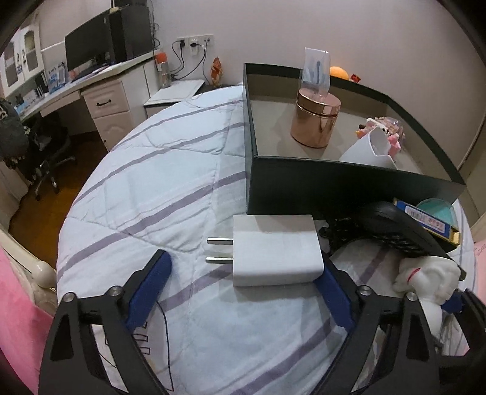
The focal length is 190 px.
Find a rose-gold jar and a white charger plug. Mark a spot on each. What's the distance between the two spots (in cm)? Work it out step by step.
Rose-gold jar: at (316, 113), depth ≈ 15.2 cm
White charger plug: at (275, 250), depth ≈ 9.5 cm
Difference across the image ≈ 12.1 cm
Depth difference = 15.2 - 9.5 = 5.7 cm
Distance = √(difference across the image² + depth difference²) = √(12.1² + 5.7²) = 13.4 cm
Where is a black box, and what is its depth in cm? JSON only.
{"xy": [289, 179], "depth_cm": 9.7}
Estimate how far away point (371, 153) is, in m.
0.109
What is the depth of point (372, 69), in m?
0.866
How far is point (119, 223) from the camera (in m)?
0.119
